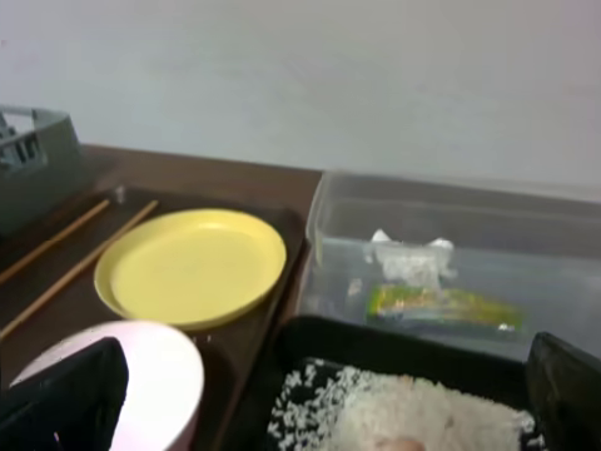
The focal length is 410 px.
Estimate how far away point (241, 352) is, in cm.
33.3
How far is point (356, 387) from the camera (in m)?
0.306
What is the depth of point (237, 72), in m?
0.581
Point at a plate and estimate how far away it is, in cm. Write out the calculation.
Pixel: (192, 268)
Endpoints: (95, 269), (282, 269)
Size in the image = 282 - 95 = 187 px
Real size ≈ 18.0 cm
Depth = focal length * real size / size in the image = 410 * 18.0 / 187 = 39.5 cm
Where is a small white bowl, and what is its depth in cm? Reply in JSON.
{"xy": [155, 425], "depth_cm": 27.3}
